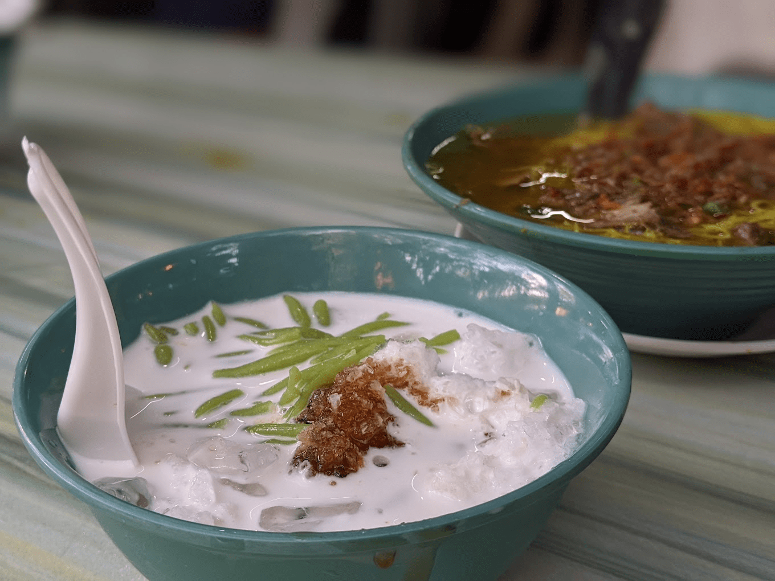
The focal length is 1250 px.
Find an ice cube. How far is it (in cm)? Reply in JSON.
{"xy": [302, 516], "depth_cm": 32.5}
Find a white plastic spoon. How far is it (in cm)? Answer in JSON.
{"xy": [94, 332], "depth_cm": 34.8}
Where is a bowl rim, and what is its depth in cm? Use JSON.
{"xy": [323, 537], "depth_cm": 29.0}
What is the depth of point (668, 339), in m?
0.435
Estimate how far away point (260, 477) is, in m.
0.339
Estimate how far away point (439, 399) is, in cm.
36.7
